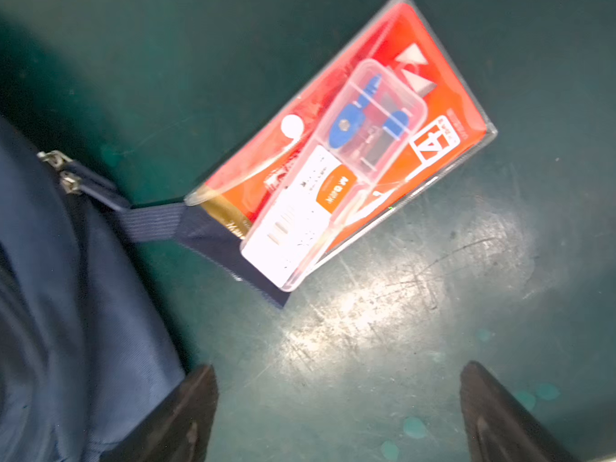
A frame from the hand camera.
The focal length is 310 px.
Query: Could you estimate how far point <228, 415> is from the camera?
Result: 26.9 cm.
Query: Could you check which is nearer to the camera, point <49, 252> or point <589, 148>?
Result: Point <589, 148>.
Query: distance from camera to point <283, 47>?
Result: 17.0 cm.
